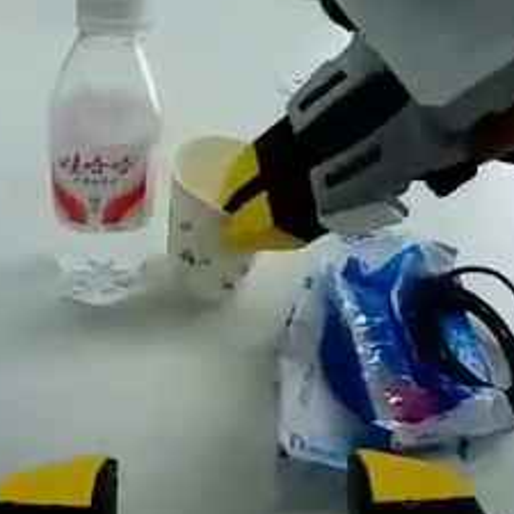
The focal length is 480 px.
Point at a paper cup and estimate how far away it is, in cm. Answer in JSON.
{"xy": [211, 270], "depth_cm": 26.6}
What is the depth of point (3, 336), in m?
0.240
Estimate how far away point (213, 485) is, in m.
0.206
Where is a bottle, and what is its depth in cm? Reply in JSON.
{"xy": [106, 122], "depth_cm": 19.5}
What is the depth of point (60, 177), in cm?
21.1
